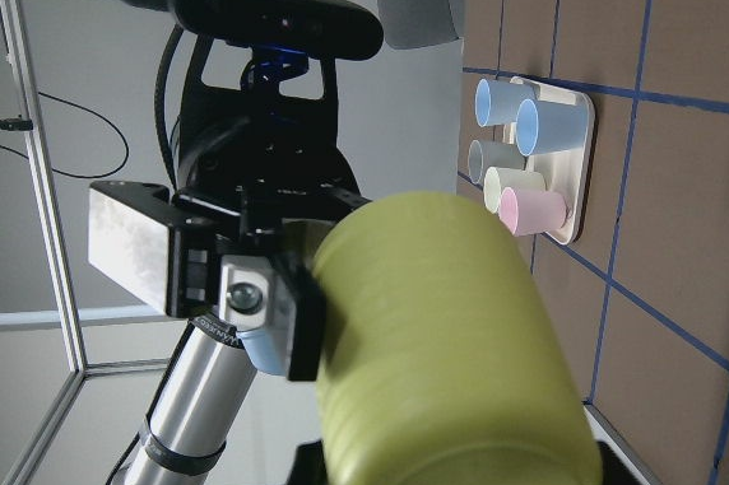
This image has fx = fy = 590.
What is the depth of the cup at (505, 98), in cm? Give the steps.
Real size ≈ 6.5 cm
Edges: (505, 82), (505, 122)
Size in the image = 122 − 82 = 40 px
Depth = focal length × real size / size in the image = 590 × 6.5 / 40 = 95.9 cm
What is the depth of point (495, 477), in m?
0.117
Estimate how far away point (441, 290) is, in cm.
13.9
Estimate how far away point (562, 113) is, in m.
0.793
